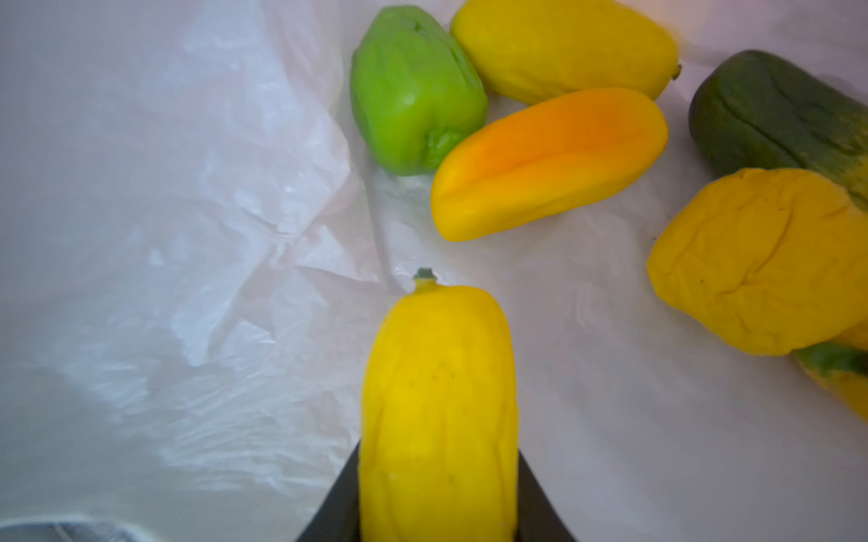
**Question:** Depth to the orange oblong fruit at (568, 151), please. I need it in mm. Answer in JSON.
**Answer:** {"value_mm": 147}

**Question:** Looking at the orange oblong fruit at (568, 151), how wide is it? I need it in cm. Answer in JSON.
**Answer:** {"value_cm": 5.2}

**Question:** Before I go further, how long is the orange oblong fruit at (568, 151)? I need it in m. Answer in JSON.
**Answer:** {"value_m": 0.122}

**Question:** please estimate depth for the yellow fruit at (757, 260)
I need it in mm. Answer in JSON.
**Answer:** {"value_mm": 117}

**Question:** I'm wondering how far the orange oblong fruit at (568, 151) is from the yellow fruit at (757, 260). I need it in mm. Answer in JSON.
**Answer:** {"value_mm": 83}

